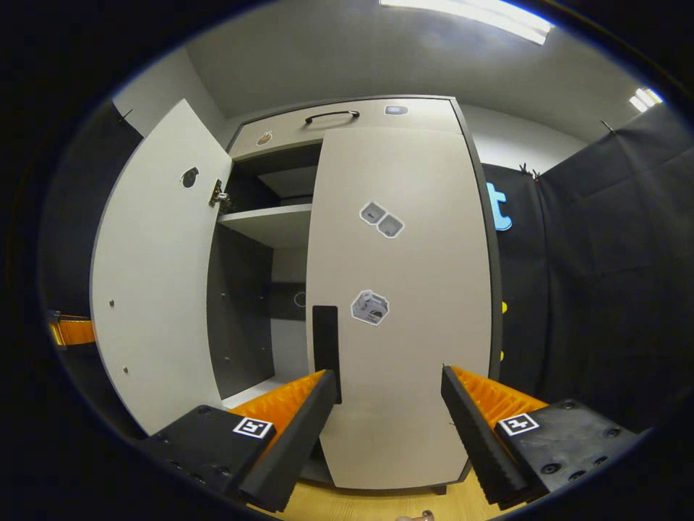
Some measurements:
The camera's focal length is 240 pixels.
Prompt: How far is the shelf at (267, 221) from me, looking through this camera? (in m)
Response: 0.448 m

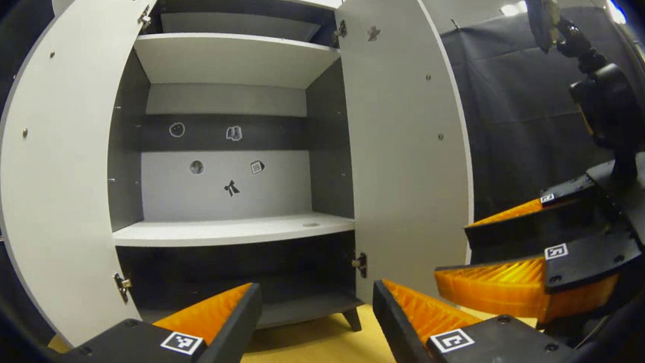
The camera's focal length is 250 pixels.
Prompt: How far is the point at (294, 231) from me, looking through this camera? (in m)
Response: 0.418 m

